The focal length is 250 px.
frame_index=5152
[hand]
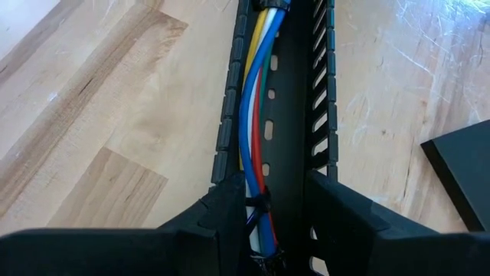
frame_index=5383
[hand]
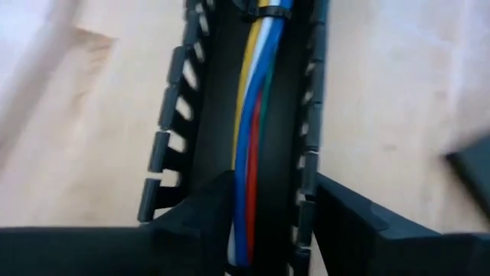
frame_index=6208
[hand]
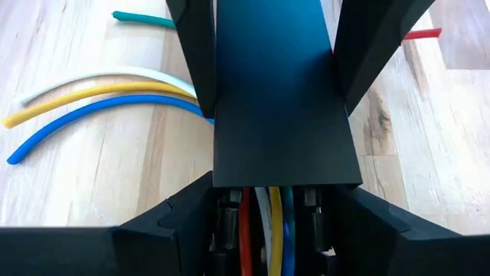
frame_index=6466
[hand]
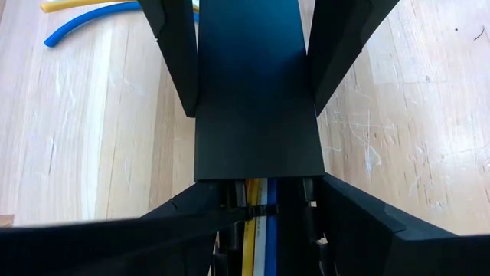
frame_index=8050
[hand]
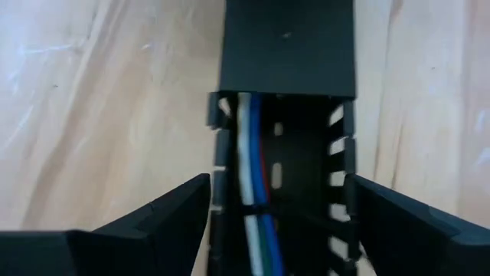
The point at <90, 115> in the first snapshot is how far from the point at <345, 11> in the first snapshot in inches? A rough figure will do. 7
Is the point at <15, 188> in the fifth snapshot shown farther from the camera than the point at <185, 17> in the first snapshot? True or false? False.
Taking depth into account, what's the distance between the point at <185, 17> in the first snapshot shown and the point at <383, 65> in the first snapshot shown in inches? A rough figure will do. 6
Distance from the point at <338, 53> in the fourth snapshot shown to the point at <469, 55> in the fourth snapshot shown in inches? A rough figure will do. 6
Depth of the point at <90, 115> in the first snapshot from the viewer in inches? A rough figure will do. 5
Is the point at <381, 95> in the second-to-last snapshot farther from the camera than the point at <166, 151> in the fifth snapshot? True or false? True.
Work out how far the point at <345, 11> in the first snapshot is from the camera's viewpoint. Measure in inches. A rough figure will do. 7
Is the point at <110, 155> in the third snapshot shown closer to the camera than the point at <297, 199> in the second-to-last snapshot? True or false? False.
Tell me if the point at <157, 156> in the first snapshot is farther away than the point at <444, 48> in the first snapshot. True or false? False.
